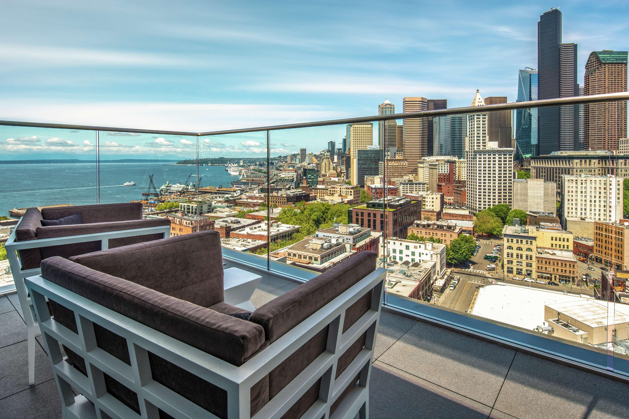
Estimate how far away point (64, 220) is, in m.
2.453
